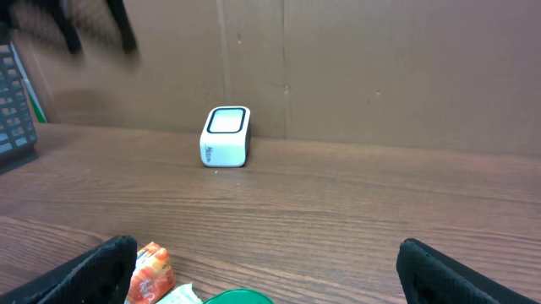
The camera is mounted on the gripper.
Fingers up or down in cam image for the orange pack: down
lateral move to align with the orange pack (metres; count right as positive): -0.115
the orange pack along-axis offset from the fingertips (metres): 0.121
